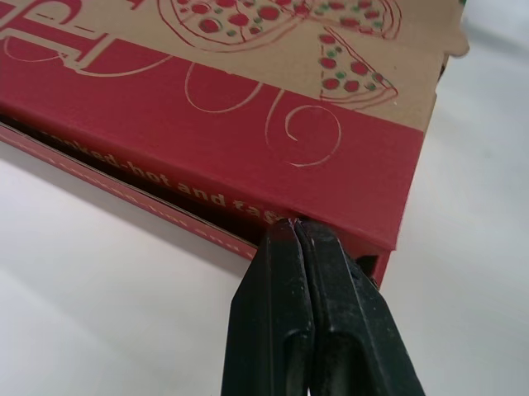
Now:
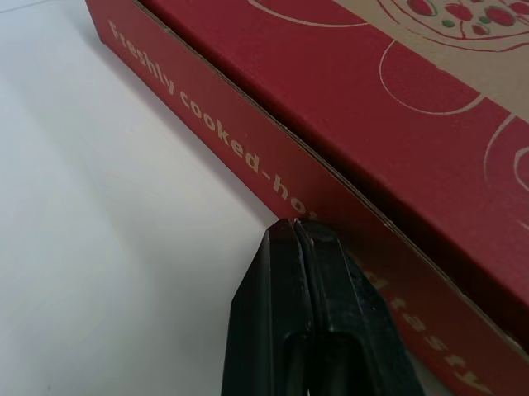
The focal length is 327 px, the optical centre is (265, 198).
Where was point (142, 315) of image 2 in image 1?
[117, 319]
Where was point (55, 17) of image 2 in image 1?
out of view
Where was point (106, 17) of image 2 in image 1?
out of view
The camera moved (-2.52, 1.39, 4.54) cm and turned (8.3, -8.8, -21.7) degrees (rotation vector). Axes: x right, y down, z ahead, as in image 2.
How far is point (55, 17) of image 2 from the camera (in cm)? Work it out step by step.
Same point in image 1: out of view, so can't triangulate
Depth by eye ≈ 17.0 cm
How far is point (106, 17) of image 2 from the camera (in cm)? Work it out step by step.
Same point in image 1: out of view, so can't triangulate
Depth by eye ≈ 13.5 cm
